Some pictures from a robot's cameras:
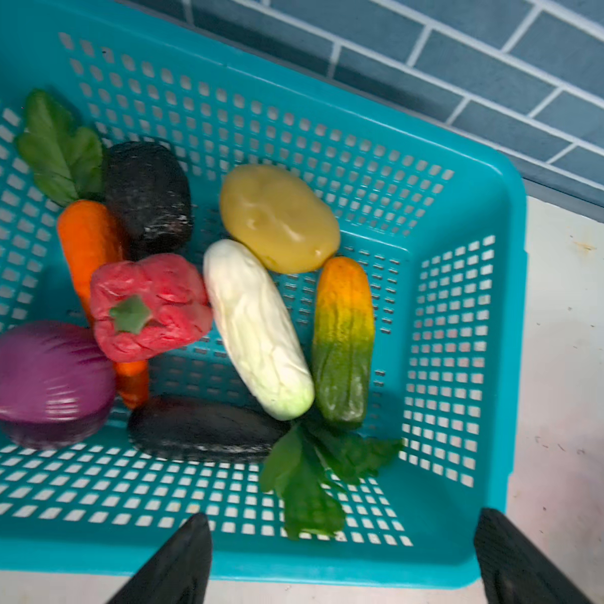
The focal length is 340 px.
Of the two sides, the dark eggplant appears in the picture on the left.
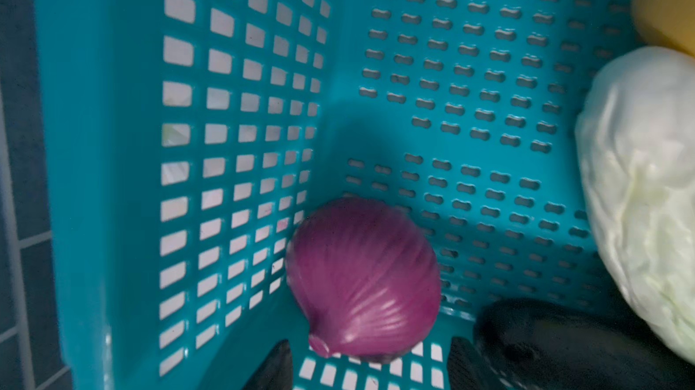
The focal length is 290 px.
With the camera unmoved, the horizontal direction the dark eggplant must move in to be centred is left.
